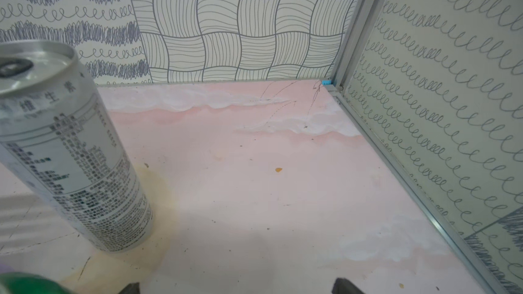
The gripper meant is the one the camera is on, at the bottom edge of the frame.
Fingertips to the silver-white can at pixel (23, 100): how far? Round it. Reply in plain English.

Straight-line range from the fingertips to the silver-white can: 12 centimeters.

